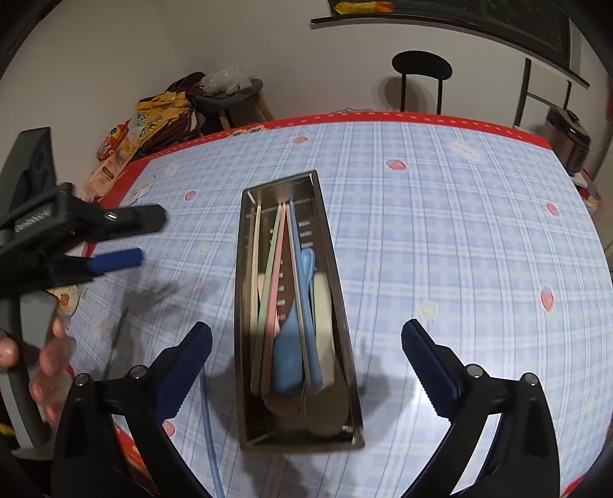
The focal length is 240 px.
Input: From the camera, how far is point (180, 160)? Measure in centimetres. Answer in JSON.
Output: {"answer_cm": 49.0}
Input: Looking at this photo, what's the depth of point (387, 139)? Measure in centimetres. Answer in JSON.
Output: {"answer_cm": 33.9}
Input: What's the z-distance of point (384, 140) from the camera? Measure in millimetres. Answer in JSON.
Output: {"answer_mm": 339}
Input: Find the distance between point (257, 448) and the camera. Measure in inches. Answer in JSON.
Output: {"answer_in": 5.2}
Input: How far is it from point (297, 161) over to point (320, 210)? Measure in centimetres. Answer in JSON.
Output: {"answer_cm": 15.9}
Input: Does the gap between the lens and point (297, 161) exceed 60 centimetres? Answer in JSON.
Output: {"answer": false}
